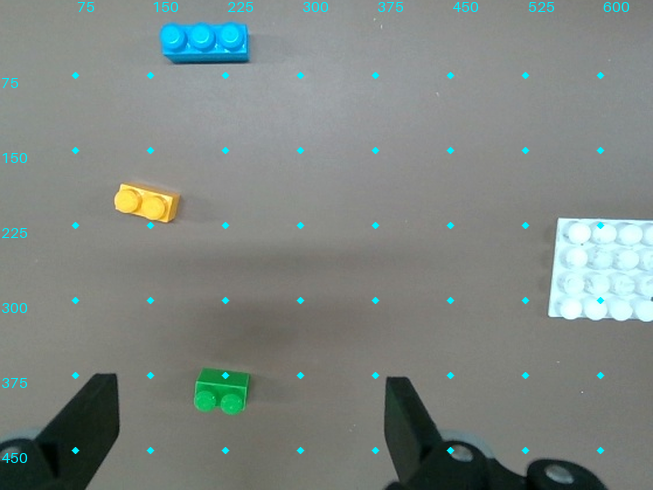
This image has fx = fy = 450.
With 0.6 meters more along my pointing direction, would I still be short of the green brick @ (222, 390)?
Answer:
No
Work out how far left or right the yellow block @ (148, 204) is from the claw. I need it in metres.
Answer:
left by 0.143
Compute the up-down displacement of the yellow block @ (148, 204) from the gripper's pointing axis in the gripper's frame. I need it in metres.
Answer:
up by 0.043
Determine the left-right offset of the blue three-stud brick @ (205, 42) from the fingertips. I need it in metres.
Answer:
left by 0.073
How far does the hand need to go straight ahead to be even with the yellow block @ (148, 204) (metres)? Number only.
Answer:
0.352
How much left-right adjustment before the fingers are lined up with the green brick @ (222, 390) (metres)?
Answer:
left by 0.063
